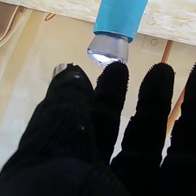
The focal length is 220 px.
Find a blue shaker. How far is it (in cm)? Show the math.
Location: (122, 2)
Endpoints: (99, 5), (142, 16)
Size in the image = √((142 − 99)² + (16 − 5)²) = 44 px
Actual size ≈ 3.8 cm
Distance = focal length × actual size ÷ size in the image = 220 × 3.8 ÷ 44 = 19.0 cm
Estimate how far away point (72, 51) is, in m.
0.477
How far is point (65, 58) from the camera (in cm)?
47.8
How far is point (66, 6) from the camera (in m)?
0.399
